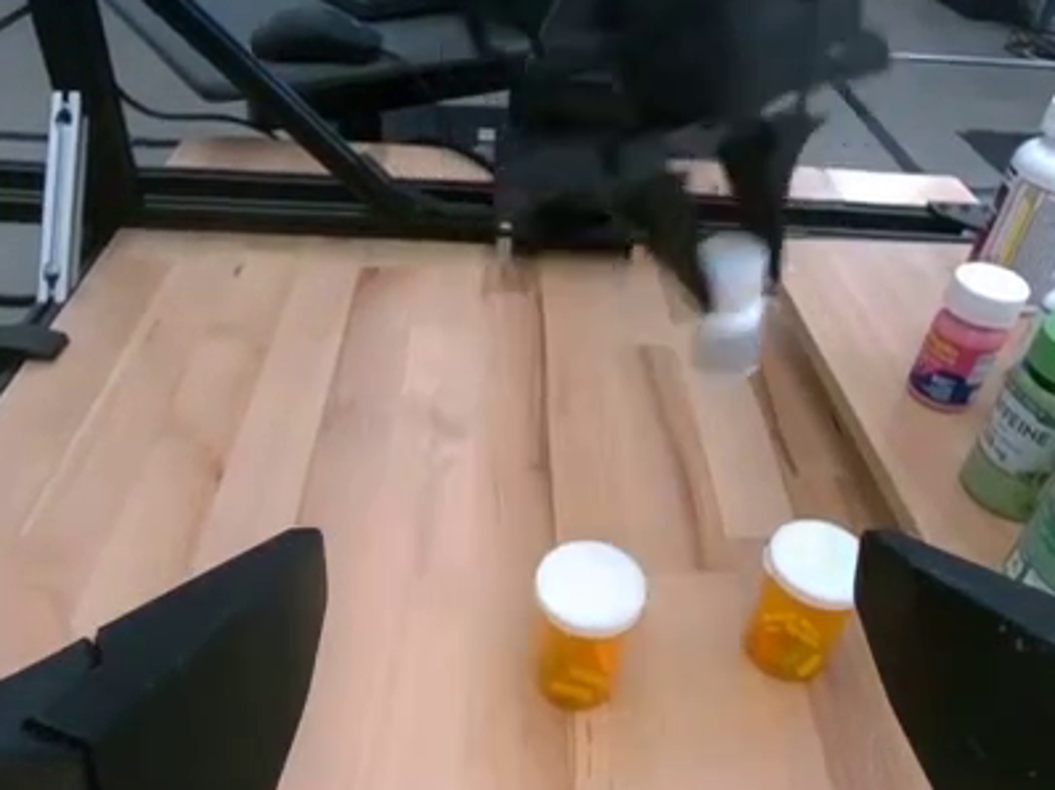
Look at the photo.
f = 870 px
Compute the position of the pink bottle relative to the camera in cm. Axis convention: x right, y down, z forward. (24.3, -4.7, 46.4)
